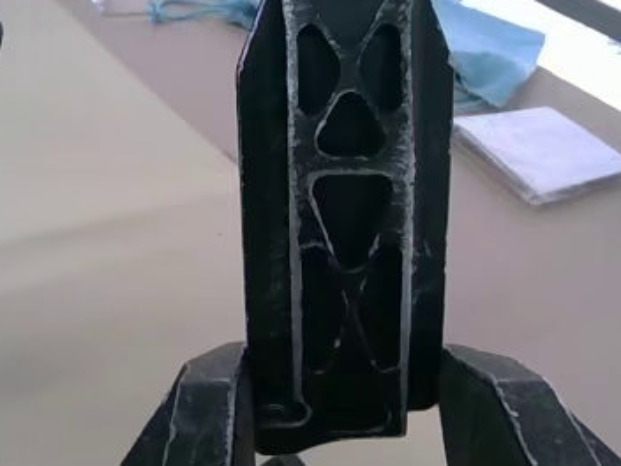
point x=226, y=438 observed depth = 68 mm
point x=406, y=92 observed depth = 85 mm
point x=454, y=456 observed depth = 86 mm
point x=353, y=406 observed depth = 90 mm
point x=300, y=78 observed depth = 86 mm
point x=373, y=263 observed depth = 87 mm
